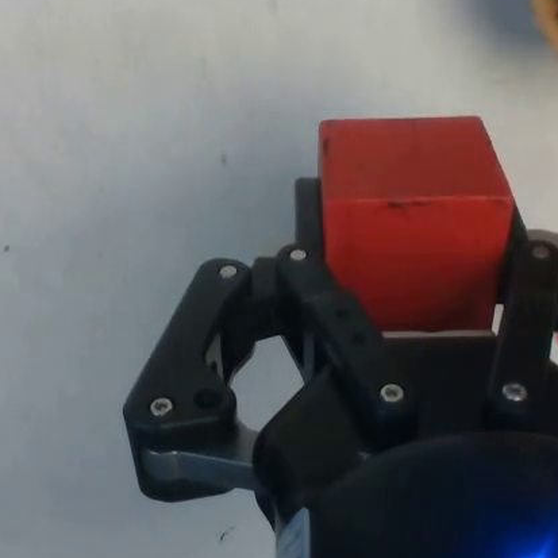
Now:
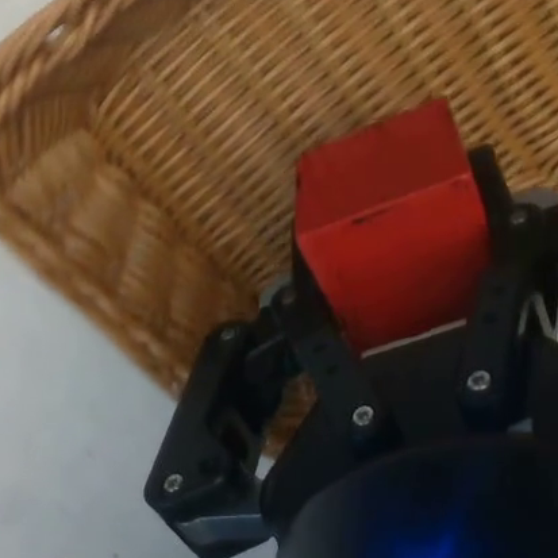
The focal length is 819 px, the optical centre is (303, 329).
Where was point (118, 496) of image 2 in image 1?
[269, 100]
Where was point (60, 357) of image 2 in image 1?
out of view
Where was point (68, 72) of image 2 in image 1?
out of view
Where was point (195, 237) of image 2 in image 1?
out of view
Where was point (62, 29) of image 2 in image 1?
out of view
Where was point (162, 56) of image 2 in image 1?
out of view
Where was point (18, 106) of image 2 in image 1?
out of view
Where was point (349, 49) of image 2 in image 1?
out of view
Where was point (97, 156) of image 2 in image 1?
out of view
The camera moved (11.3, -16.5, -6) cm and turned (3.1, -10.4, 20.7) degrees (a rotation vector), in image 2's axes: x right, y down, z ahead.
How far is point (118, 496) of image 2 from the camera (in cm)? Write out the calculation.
Same point in image 1: (269, 100)
Lens distortion: small
Without the rotation = (269, 100) rotated by (-3.1, 10.4, -20.7) degrees = (344, 146)
Shift in y = 146 - 496 = -350 px
Pixels from centre = 146 - 329 = -183 px
Depth = (focal length * move down - pixels from centre * move ahead) / shift = (819 * (-16.5) - (-183) * (-6)) / (-350) = (-13513.5 - 1098) / (-350) = -14611.5 / (-350) = 41.7 cm
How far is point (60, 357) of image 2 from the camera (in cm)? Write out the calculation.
Same point in image 1: out of view, so can't triangulate
Estimated depth: about 37.4 cm
